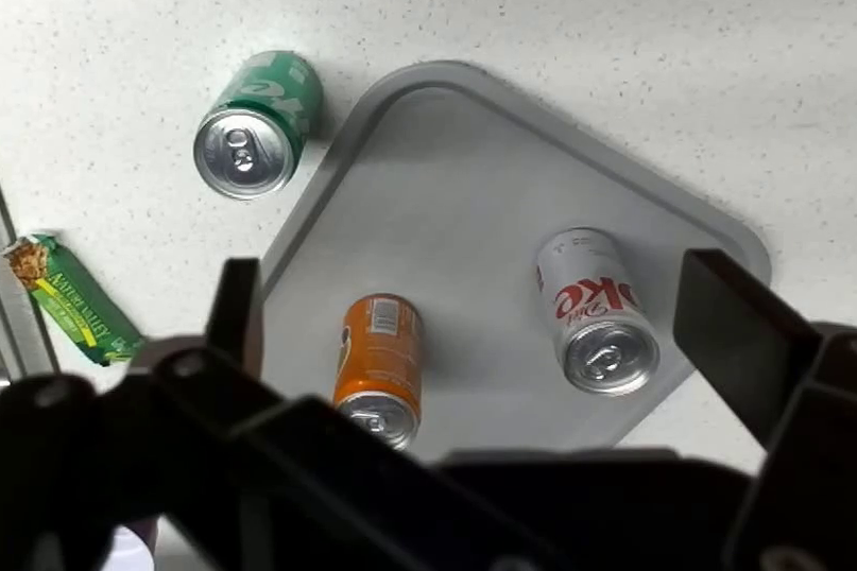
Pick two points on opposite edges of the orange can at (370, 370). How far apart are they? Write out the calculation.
Physical size: about 5.6 cm
Edges: (337, 370), (420, 372)
Size in the image = sqrt((420 - 337)^2 + (372 - 370)^2) = 83 px
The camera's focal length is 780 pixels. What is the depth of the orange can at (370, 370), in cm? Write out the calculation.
Depth = focal length * physical size / size in the image = 780 * 5.6 / 83 = 52.6 cm
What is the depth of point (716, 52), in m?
0.462
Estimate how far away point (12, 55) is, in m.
0.512
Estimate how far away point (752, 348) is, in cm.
13.3
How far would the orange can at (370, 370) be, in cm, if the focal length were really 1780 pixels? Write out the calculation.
Depth = focal length * physical size / size in the image = 1780 * 5.6 / 83 = 120.1 cm
